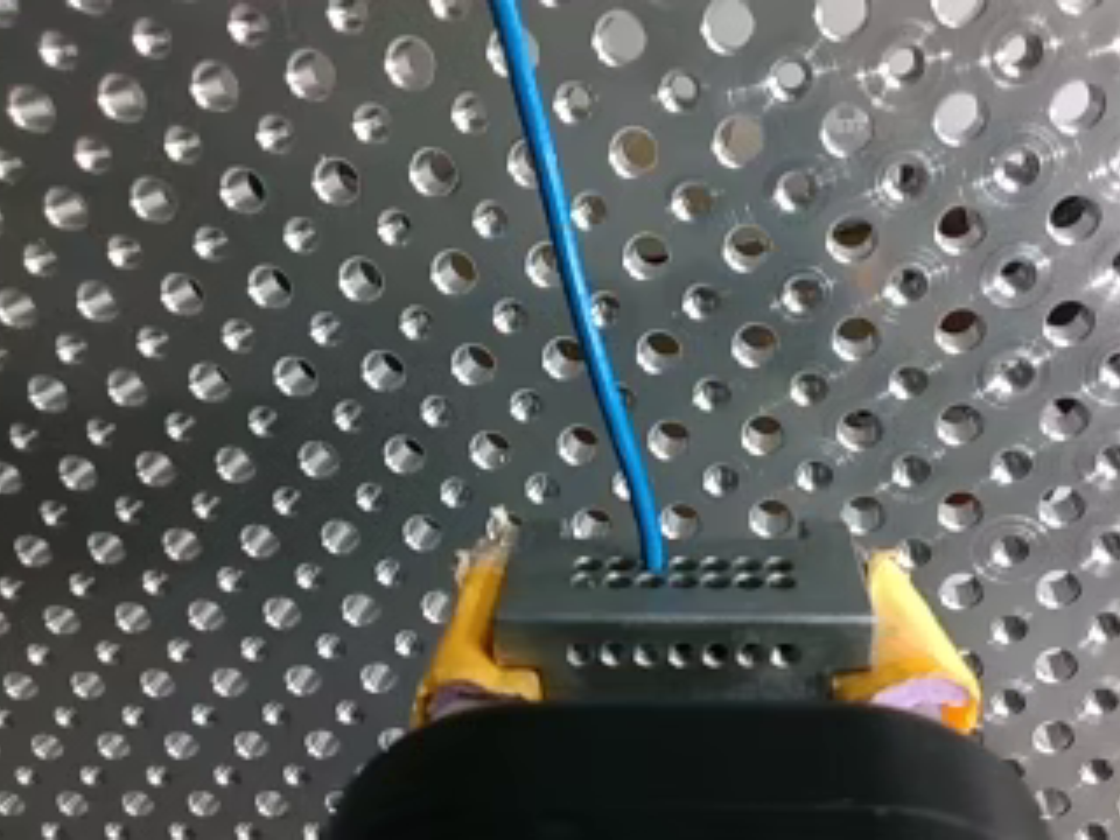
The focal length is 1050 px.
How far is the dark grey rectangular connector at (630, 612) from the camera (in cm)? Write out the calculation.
Physical size ≈ 4.0 cm
Opposite edges: (498, 612), (869, 612)
Size in pixels = 869 - 498 = 371 px
Depth = focal length × physical size / size in pixels = 1050 × 4.0 / 371 = 11.3 cm
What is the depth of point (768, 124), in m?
0.196
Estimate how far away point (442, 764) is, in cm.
8.0
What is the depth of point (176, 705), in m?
0.275
